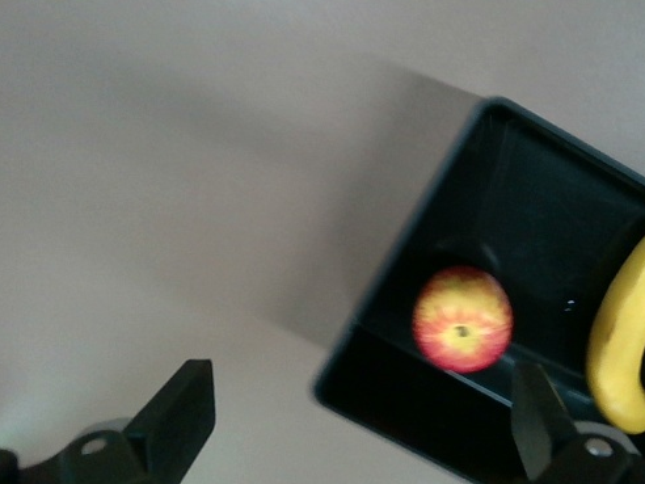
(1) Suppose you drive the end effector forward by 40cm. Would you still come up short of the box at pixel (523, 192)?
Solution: No.
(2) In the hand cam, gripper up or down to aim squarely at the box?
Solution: Up.
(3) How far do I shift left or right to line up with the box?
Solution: Right 11cm.
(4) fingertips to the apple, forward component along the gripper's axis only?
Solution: 19cm.
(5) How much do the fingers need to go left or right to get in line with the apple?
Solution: Right 6cm.
